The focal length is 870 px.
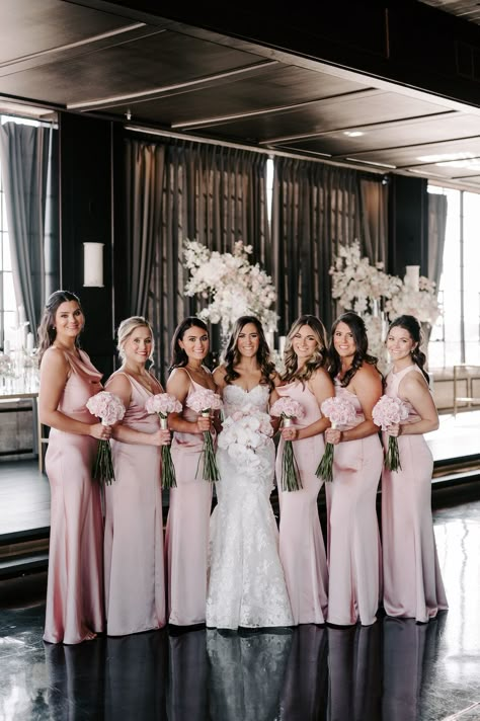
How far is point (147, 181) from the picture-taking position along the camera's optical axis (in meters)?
9.12

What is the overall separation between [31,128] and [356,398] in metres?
5.62

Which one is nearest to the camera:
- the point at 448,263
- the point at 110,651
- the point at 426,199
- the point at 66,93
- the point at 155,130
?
the point at 110,651

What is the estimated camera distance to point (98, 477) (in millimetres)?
4680

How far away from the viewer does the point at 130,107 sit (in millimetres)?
7793

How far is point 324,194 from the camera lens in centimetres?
1122

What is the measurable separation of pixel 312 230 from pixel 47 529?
627 cm

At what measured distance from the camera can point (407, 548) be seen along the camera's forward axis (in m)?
5.01

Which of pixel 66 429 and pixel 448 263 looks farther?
pixel 448 263

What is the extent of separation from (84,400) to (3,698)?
5.06 feet

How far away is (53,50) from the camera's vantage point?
5.80 meters

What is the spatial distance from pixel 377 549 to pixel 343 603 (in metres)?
0.37

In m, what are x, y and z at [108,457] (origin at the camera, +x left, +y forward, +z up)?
(0.70, 4.64, -0.52)

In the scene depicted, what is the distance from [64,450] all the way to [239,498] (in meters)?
1.01

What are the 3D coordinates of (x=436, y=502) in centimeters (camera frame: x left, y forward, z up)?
(-193, 849, -140)

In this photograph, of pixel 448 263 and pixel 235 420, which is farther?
pixel 448 263

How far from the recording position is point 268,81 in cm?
650

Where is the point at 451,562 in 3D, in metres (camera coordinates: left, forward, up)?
(-1.52, 6.21, -1.45)

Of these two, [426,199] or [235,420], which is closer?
[235,420]

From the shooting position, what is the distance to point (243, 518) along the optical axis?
4816 mm

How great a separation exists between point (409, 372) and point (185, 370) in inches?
50.9

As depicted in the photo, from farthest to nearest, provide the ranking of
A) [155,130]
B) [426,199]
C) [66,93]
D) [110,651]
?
1. [426,199]
2. [155,130]
3. [66,93]
4. [110,651]

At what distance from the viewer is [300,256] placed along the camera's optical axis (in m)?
10.9
